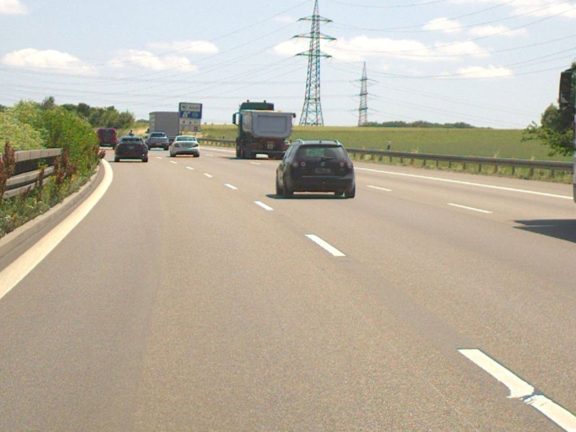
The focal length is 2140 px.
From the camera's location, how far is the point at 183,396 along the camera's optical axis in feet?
42.0

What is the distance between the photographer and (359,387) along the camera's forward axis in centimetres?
1343

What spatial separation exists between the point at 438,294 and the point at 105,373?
7.88 metres

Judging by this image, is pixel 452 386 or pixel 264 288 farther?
pixel 264 288

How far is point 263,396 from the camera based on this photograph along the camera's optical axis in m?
12.9

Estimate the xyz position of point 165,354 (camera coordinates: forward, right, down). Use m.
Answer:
(15.45, -0.89, 0.99)

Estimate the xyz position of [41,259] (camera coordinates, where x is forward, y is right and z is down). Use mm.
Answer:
(26379, -3047, 530)

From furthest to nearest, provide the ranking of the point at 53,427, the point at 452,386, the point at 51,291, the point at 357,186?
the point at 357,186 → the point at 51,291 → the point at 452,386 → the point at 53,427

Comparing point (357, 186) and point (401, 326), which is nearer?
point (401, 326)

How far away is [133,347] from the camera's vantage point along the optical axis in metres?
15.9

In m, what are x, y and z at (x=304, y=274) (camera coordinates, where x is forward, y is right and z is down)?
(24.45, 0.19, 0.66)

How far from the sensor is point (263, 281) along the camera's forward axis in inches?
911

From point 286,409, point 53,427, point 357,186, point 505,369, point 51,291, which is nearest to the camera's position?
point 53,427

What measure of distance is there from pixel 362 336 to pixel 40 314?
3.31m

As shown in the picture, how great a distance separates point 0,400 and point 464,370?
11.3ft

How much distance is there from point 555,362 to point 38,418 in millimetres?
4712

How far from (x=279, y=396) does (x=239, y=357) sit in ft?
7.81

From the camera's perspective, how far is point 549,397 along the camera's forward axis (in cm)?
1306

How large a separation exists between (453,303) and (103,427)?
9.31 metres

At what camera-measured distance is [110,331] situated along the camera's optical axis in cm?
1720

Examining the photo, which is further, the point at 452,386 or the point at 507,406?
the point at 452,386

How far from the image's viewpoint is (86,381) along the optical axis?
44.6 ft

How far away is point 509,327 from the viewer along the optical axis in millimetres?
18219
